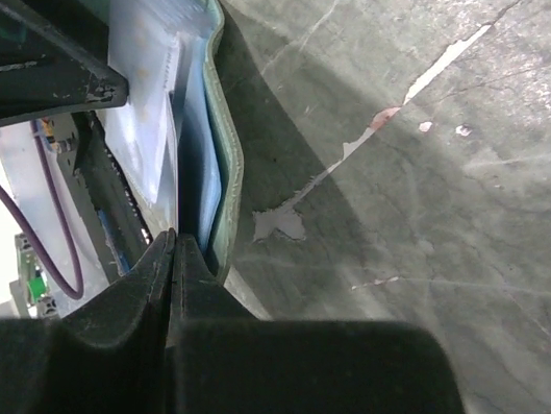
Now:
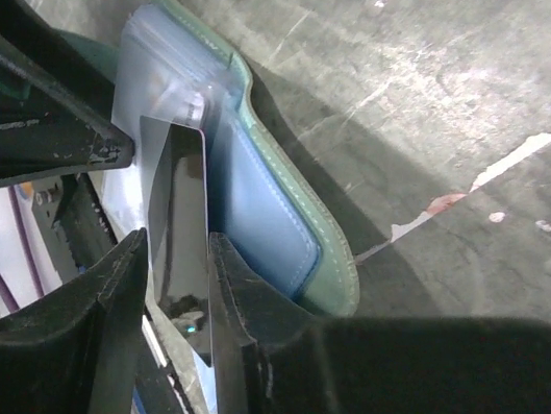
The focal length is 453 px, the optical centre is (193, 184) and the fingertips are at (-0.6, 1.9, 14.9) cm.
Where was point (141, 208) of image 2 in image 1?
[135, 145]
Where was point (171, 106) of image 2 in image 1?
[154, 51]
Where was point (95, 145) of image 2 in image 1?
[90, 85]
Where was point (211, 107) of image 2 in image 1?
[186, 50]
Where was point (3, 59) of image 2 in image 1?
out of view
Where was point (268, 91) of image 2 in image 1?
[237, 25]
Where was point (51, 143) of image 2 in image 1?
[49, 83]
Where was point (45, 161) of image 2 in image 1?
[45, 101]
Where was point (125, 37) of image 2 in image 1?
out of view
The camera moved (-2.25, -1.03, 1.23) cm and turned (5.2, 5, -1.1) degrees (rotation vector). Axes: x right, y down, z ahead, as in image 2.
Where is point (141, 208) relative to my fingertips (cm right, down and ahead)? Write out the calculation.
Same point in image 1: (135, 145)
Lens distortion: small
Corrected for the turn = (135, 145) rotated by (-5.2, -5, 1.1) degrees = (95, 184)
Shift in x = 95 - 141 = -46 px
Pixels from centre = 95 - 193 = -98 px
Depth = (focal length * move right - pixels from centre * move ahead) / shift = (453 * (-2.25) - (-98) * 1.23) / (-46) = (-1019.25 - (-120.54)) / (-46) = -898.71 / (-46) = 19.5 cm
Right of the camera = (x - centre x) * depth / focal length = (141 - 193) * 19.5 / 453 = -2.2 cm
Down from the camera = (y - centre y) * depth / focal length = (208 - 184) * 19.5 / 453 = 1.0 cm
From the fingertips = (right, down, depth) - fingertips = (-2.2, 1.0, 19.5) - (-0.6, 1.9, 14.9) = (-1.6, -0.9, 4.6) cm
Between the fingers? no
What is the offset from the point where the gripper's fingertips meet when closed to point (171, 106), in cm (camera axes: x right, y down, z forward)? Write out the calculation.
Same point in image 1: (154, 51)
Lens distortion: small
Corrected for the turn = (154, 51) rotated by (-5.2, -5, 1.1) degrees = (117, 92)
Shift in x = 117 - 171 = -54 px
Pixels from centre = 117 - 193 = -76 px
Depth = (focal length * move right - pixels from centre * move ahead) / shift = (453 * (-2.25) - (-76) * 1.23) / (-54) = (-1019.25 - (-93.48)) / (-54) = -925.77 / (-54) = 17.1 cm
Right of the camera = (x - centre x) * depth / focal length = (171 - 193) * 17.1 / 453 = -0.8 cm
Down from the camera = (y - centre y) * depth / focal length = (106 - 184) * 17.1 / 453 = -2.9 cm
From the fingertips = (right, down, depth) - fingertips = (-0.8, -2.9, 17.1) - (-0.6, 1.9, 14.9) = (-0.2, -4.8, 2.2) cm
Between the fingers? no
